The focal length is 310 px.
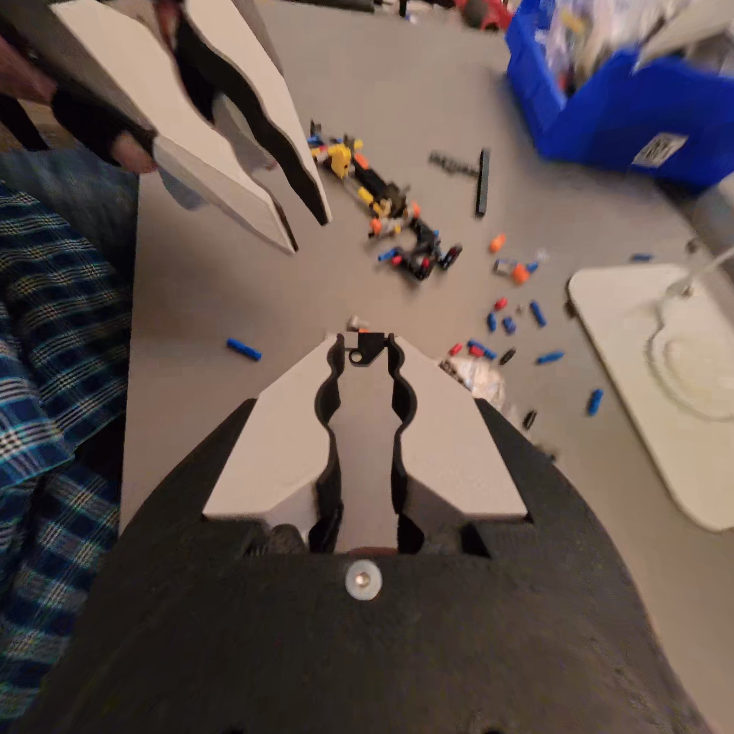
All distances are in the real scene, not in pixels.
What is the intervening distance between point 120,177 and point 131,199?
1.03 inches

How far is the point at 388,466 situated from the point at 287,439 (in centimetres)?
13.1

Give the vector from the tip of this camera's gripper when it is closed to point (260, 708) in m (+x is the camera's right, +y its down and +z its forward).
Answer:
(-0.014, 0.057, -0.115)

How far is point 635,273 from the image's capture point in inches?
12.23

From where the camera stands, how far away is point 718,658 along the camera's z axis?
18.9 cm

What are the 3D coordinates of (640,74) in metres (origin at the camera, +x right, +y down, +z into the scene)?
(0.252, -0.270, 0.284)

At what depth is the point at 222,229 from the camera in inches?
9.58

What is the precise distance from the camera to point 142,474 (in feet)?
0.56

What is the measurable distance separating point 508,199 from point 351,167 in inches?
6.64

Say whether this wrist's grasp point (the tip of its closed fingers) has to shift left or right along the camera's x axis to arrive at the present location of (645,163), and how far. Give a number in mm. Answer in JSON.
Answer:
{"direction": "right", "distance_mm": 339}

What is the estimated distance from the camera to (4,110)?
328 mm

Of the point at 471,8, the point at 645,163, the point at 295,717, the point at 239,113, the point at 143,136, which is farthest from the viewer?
the point at 471,8

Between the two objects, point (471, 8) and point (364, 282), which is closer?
point (364, 282)

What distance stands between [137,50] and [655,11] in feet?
1.44

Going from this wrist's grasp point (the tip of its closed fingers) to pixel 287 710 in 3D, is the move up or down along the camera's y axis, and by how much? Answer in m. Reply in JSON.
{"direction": "down", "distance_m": 0.057}

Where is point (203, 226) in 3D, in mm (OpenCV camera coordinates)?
(-128, -110, 241)

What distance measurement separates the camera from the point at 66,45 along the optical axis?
3.96 inches

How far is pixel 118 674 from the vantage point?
40 mm

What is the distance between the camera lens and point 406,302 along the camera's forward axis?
25.0cm

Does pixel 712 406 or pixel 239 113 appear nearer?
pixel 239 113

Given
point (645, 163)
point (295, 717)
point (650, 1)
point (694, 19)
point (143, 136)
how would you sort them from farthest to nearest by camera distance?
point (645, 163) → point (650, 1) → point (694, 19) → point (143, 136) → point (295, 717)

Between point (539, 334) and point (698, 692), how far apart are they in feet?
0.78

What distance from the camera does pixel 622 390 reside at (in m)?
0.25

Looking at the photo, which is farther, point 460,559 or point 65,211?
point 65,211

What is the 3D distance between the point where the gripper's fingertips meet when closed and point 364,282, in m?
0.11

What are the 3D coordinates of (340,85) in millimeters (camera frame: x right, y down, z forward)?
(-31, -320, 350)

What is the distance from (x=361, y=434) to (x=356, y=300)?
104 mm
